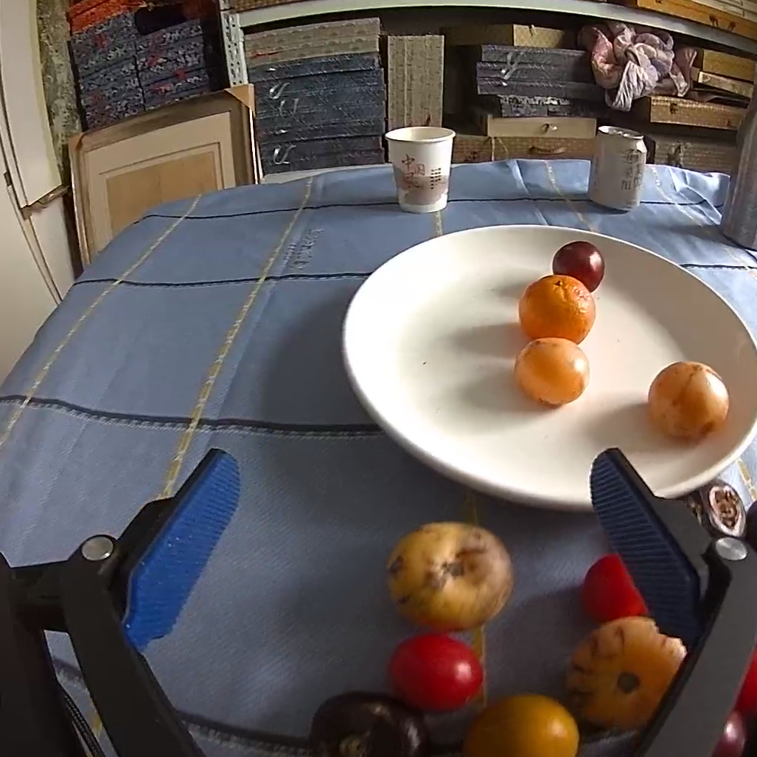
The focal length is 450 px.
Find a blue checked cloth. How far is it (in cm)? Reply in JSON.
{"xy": [197, 335], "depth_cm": 31.3}
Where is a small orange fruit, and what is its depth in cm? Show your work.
Pixel: (557, 306)
Edges: (519, 304), (595, 311)
Apparent size = sqrt((595 - 519)^2 + (311 - 304)^2) = 76 px
Actual size: about 4.6 cm
Depth = focal length * actual size / apparent size = 450 * 4.6 / 76 = 27.2 cm
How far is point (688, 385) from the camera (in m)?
0.193
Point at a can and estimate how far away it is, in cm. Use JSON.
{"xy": [618, 152], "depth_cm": 43.4}
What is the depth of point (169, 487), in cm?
20.8
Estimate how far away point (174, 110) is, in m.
1.067
